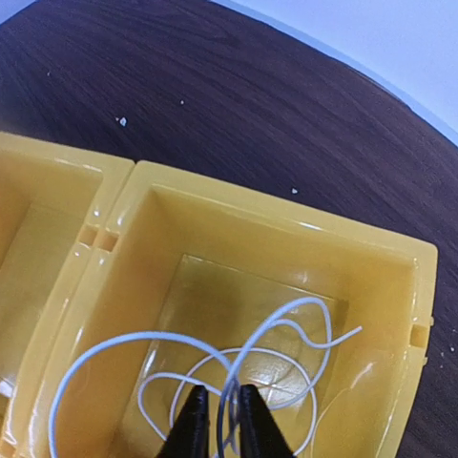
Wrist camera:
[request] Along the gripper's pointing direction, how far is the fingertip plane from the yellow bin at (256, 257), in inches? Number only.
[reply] 2.6
